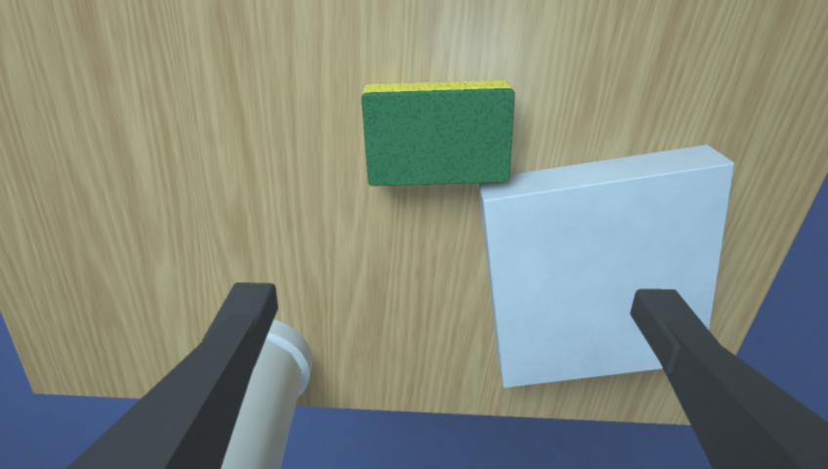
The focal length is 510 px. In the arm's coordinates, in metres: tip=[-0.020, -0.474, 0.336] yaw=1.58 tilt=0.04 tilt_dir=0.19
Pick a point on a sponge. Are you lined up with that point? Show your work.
Sponge: at (437, 132)
Spot straight below the gripper: (425, 64)
Gap right in the image ≈ 0.008 m
Gap up in the image ≈ -0.035 m
Image right, in the arm's axes = (cos(yaw), sin(yaw)) = (cos(1.58), sin(1.58)) = (-0.009, 1.000)
Image up, in the arm's axes = (-sin(yaw), cos(yaw)) = (-1.000, -0.009)
Move = gap right × image right + gap up × image up = 0.008 × (-0.009, 1.000) + (-0.035) × (-1.000, -0.009) = (0.035, 0.008) m
New position = tip + move = (-0.020, -0.474) + (0.035, 0.008) = (0.015, -0.466) m
Distance to move = √(0.035² + 0.008²) = 0.036 m
Lined up (within 0.02 m)? 0.036 ≥ 0.02, so no
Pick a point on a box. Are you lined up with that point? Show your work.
Box: at (599, 258)
Spot straight below the gripper: (425, 64)
Gap right in the image ≈ 0.126 m
Gap up in the image ≈ -0.123 m
Image right, in the arm's axes = (cos(yaw), sin(yaw)) = (cos(1.58), sin(1.58)) = (-0.009, 1.000)
Image up, in the arm's axes = (-sin(yaw), cos(yaw)) = (-1.000, -0.009)
Move = gap right × image right + gap up × image up = 0.126 × (-0.009, 1.000) + (-0.123) × (-1.000, -0.009) = (0.122, 0.127) m
New position = tip + move = (-0.020, -0.474) + (0.122, 0.127) = (0.102, -0.347) m
Distance to move = √(0.122² + 0.127²) = 0.176 m
Lined up (within 0.02 m)? 0.176 ≥ 0.02, so no
